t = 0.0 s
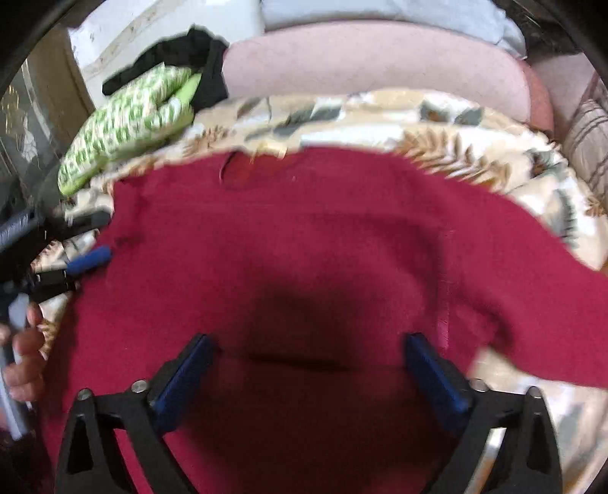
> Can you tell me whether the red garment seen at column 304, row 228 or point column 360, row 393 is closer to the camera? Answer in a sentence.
In the depth comparison of the red garment seen at column 304, row 228 and point column 360, row 393, the closer one is point column 360, row 393.
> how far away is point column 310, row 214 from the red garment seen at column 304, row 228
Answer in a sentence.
distance from the red garment seen at column 304, row 228 to point column 310, row 214 is roughly 0.5 inches
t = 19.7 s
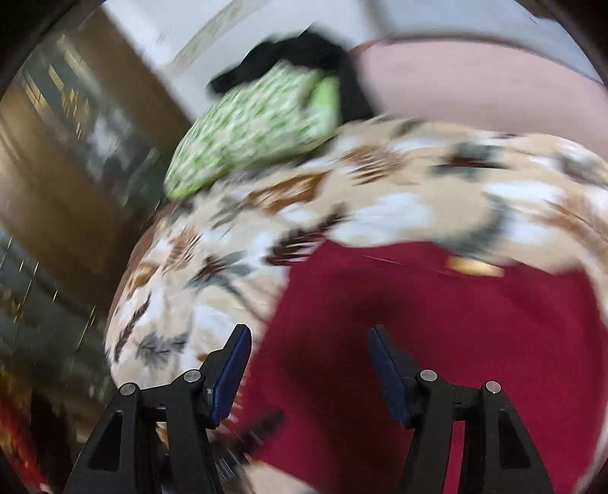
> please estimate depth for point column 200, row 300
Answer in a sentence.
Relative to the camera, point column 200, row 300 sits at a depth of 13.4 inches.
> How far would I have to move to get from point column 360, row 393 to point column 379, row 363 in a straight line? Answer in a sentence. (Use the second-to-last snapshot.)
As the crow flies, point column 360, row 393 to point column 379, row 363 is 0.7 inches.
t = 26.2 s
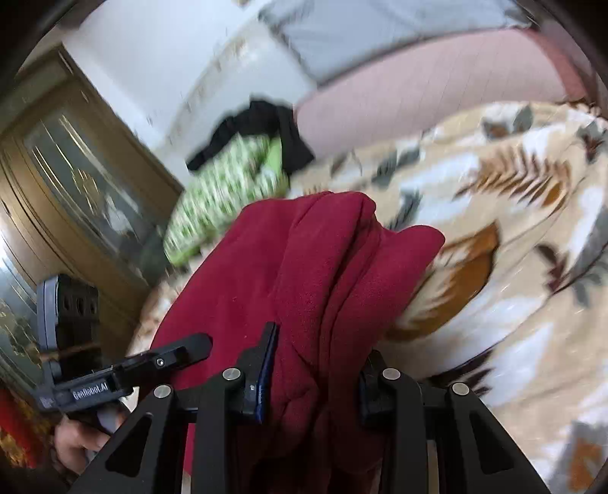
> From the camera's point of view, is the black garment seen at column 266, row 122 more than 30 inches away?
Nope.
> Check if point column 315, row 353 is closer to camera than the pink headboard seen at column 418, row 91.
Yep.
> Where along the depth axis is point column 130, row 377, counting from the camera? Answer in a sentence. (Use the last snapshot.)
The z-distance from the camera to point column 130, row 377 is 4.1 inches.
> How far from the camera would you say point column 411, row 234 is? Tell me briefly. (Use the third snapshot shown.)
The camera depth at point column 411, row 234 is 5.4 inches.
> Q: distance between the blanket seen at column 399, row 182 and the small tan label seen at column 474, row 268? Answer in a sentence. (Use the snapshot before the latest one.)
The direct distance between the blanket seen at column 399, row 182 and the small tan label seen at column 474, row 268 works out to 7.0 inches.
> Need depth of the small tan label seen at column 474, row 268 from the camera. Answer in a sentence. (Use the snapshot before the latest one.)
The small tan label seen at column 474, row 268 appears at a camera distance of 7.7 inches.
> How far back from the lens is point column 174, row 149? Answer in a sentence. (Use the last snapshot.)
Judging by eye, point column 174, row 149 is 41.3 inches from the camera.
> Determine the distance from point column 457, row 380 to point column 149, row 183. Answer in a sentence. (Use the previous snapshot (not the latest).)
Measured in 3D, the distance from point column 457, row 380 to point column 149, row 183 is 49.1 inches.
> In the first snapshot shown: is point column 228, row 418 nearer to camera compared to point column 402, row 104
Yep.
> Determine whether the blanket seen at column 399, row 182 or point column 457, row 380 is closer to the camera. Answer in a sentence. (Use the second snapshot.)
Of the blanket seen at column 399, row 182 and point column 457, row 380, the camera is closer to point column 457, row 380.
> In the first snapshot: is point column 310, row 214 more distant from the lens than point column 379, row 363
Yep.
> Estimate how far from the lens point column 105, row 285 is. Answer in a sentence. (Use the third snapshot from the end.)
Judging by eye, point column 105, row 285 is 6.4 inches from the camera.
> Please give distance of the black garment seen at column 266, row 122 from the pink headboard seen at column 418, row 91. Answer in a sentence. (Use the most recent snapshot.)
A straight line from the black garment seen at column 266, row 122 to the pink headboard seen at column 418, row 91 would be 15.7 inches long.
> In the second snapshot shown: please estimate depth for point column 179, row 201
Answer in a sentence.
In camera coordinates, point column 179, row 201 has a depth of 23.5 inches.
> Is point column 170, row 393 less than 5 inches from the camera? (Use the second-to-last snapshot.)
Yep.
